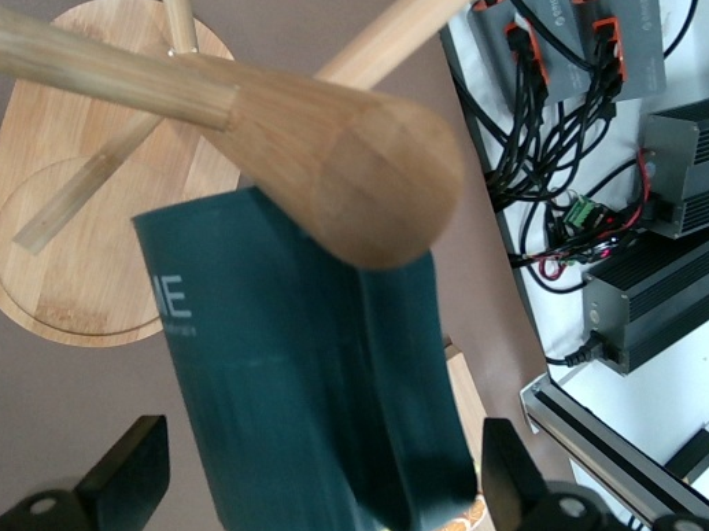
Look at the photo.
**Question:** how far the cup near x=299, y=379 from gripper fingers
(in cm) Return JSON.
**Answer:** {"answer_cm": 5.3}

